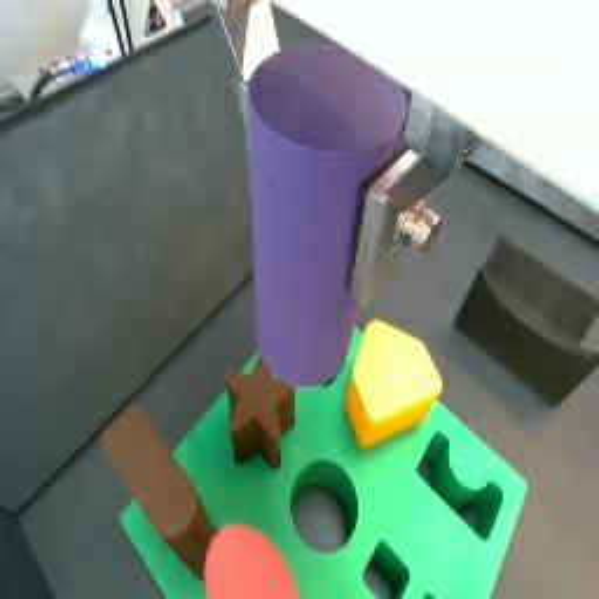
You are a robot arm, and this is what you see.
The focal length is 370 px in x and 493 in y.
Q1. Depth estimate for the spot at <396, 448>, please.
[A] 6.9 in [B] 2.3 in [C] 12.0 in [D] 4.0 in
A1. C

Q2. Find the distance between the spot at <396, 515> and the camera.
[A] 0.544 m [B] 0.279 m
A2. B

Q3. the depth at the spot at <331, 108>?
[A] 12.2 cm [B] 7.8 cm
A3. A

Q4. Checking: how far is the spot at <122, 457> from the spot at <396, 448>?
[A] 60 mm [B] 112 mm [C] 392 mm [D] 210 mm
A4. D

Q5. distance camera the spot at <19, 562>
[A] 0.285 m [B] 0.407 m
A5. A

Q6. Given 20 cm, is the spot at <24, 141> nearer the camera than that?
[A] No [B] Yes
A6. A

